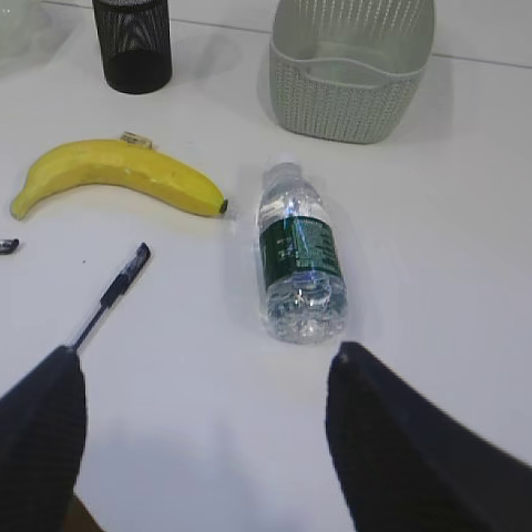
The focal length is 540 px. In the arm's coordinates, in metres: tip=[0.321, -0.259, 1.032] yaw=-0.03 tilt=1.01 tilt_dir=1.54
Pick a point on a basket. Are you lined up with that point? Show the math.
Basket: at (330, 89)
Where the gripper would land if lowered straight down: (200, 519)
Gap right in the picture ~ 0.126 m
Gap up in the picture ~ 0.353 m
Picture right, in the arm's axes = (cos(yaw), sin(yaw)) = (cos(-0.03), sin(-0.03)) = (1.000, -0.030)
Picture up, in the arm's axes = (-sin(yaw), cos(yaw)) = (0.030, 1.000)
Move = gap right * picture right + gap up * picture up = 0.126 * (1.000, -0.030) + 0.353 * (0.030, 1.000) = (0.137, 0.349) m
Goal = tip + move = (0.321, -0.259) + (0.137, 0.349) = (0.458, 0.090) m
Length of the move = sqrt(0.137**2 + 0.349**2) = 0.375 m
Lined up (within 0.02 m)? 0.375 >= 0.02, so no
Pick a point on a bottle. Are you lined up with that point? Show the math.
Bottle: at (306, 288)
Where the gripper would land if lowered straight down: (200, 519)
Gap right in the picture ~ 0.078 m
Gap up in the picture ~ 0.140 m
Picture right, in the arm's axes = (cos(yaw), sin(yaw)) = (cos(-0.03), sin(-0.03)) = (1.000, -0.030)
Picture up, in the arm's axes = (-sin(yaw), cos(yaw)) = (0.030, 1.000)
Move = gap right * picture right + gap up * picture up = 0.078 * (1.000, -0.030) + 0.140 * (0.030, 1.000) = (0.082, 0.138) m
Goal = tip + move = (0.321, -0.259) + (0.082, 0.138) = (0.403, -0.121) m
Length of the move = sqrt(0.082**2 + 0.138**2) = 0.161 m
Lined up (within 0.02 m)? 0.161 >= 0.02, so no
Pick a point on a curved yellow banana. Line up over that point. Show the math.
Curved yellow banana: at (119, 163)
Where the gripper would land if lowered straight down: (200, 519)
Gap right in the picture ~ -0.071 m
Gap up in the picture ~ 0.295 m
Picture right, in the arm's axes = (cos(yaw), sin(yaw)) = (cos(-0.03), sin(-0.03)) = (1.000, -0.030)
Picture up, in the arm's axes = (-sin(yaw), cos(yaw)) = (0.030, 1.000)
Move = gap right * picture right + gap up * picture up = -0.071 * (1.000, -0.030) + 0.295 * (0.030, 1.000) = (-0.062, 0.297) m
Goal = tip + move = (0.321, -0.259) + (-0.062, 0.297) = (0.259, 0.038) m
Length of the move = sqrt((-0.062)**2 + 0.297**2) = 0.303 m
Lined up already (within 0.02 m)? 0.303 >= 0.02, so no
